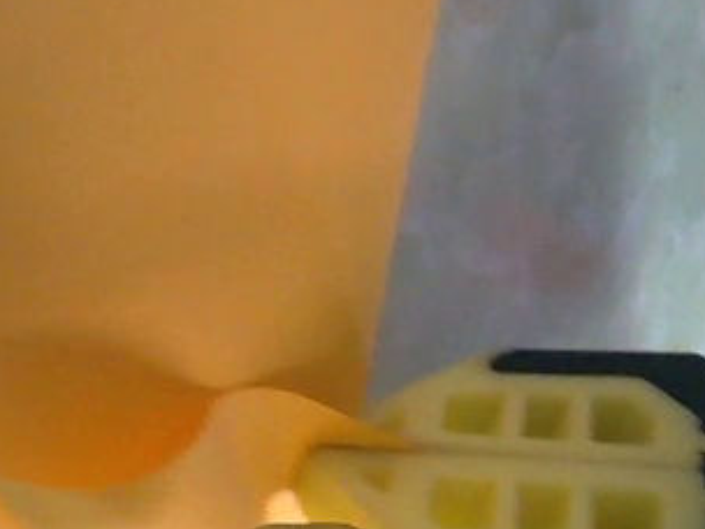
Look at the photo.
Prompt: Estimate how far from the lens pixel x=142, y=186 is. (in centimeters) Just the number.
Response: 11.9

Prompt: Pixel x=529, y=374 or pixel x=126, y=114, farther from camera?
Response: pixel x=529, y=374

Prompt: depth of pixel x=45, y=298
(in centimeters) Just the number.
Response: 11.1

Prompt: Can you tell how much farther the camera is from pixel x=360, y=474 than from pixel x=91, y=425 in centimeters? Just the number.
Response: 2.8

